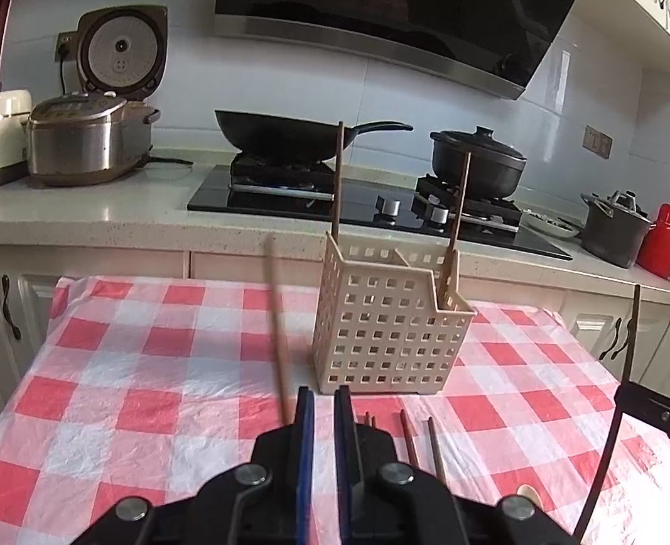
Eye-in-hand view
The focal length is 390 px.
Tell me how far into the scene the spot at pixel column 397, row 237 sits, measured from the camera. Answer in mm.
around 620 mm
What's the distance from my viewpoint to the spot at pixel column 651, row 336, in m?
around 0.890 m
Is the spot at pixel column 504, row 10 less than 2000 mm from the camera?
yes
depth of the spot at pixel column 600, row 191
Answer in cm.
around 132.5 cm
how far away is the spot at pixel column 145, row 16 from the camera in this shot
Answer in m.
around 0.716 m
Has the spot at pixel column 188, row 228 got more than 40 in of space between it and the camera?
no
